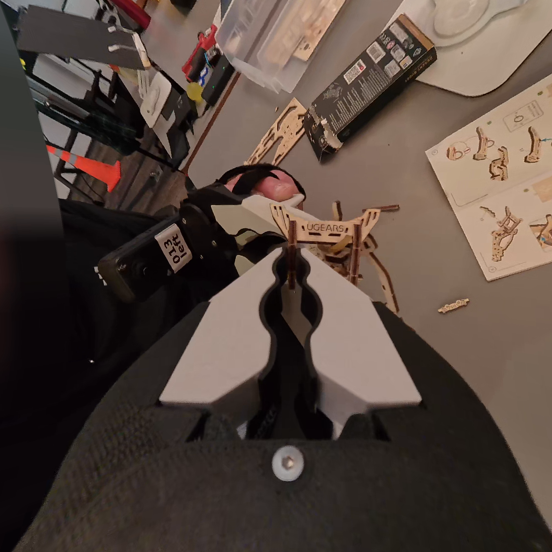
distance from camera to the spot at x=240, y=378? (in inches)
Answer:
The camera is separated from the spot at x=240, y=378 by 2.7 inches.
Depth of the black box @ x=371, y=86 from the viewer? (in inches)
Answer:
The black box @ x=371, y=86 is at a depth of 15.2 inches.
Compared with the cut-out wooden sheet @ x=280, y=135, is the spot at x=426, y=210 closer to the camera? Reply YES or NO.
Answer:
YES.
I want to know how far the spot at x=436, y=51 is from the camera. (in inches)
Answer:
From the lens, the spot at x=436, y=51 is about 13.9 inches away.
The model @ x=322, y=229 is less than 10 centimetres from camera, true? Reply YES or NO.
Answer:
NO.
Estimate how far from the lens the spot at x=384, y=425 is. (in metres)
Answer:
Seen from the camera, the spot at x=384, y=425 lies at a depth of 0.058 metres.
